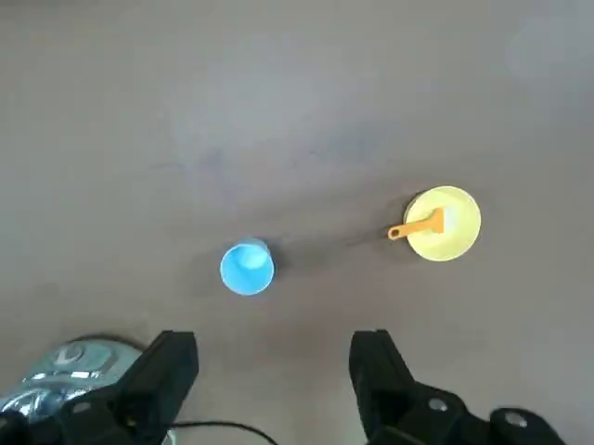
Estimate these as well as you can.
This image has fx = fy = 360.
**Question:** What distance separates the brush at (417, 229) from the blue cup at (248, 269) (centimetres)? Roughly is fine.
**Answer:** Just about 28 centimetres.

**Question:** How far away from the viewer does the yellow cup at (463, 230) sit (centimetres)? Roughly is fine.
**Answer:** It's 58 centimetres away.

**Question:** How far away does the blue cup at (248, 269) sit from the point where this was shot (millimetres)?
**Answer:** Around 593 millimetres.

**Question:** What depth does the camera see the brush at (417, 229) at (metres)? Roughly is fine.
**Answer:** It's 0.56 metres away.

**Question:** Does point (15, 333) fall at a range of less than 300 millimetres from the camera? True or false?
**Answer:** False.

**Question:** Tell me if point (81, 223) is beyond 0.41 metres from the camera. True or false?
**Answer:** True.

